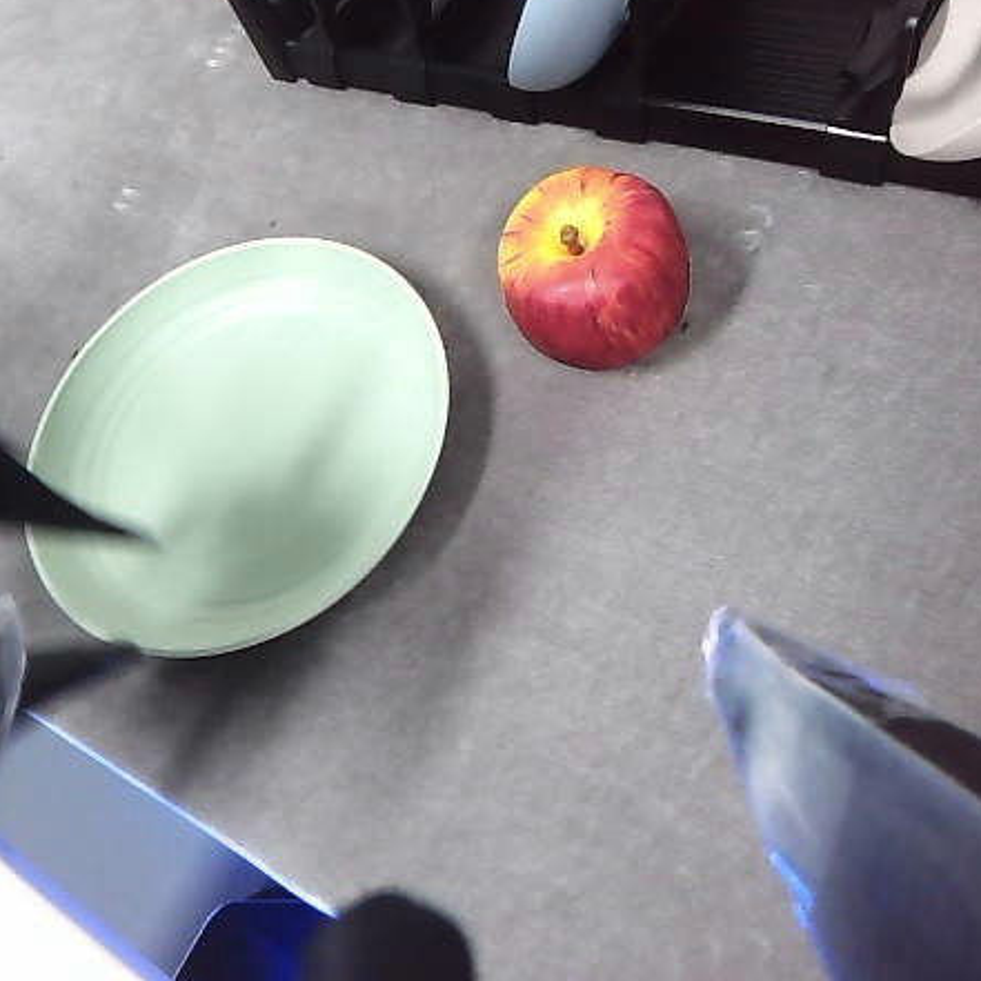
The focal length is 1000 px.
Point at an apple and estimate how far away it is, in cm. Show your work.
Position in the image: (597, 268)
Opposite edges: (561, 170), (627, 366)
Size in pixels = √((627 − 561)² + (366 − 170)²) = 207 px
Physical size ≈ 7.7 cm
Distance from the camera = focal length × physical size / size in pixels = 1000 × 7.7 / 207 = 37.2 cm
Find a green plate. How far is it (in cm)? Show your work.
Position in the image: (254, 437)
Opposite edges: (52, 596), (422, 300)
Size in pixels = √((422 − 52)² + (596 − 300)²) = 474 px
Physical size ≈ 20.0 cm
Distance from the camera = focal length × physical size / size in pixels = 1000 × 20.0 / 474 = 42.2 cm
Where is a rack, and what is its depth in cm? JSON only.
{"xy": [755, 70], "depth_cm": 43.8}
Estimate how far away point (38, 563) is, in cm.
43.0
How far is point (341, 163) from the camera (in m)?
0.513
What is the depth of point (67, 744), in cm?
41.6
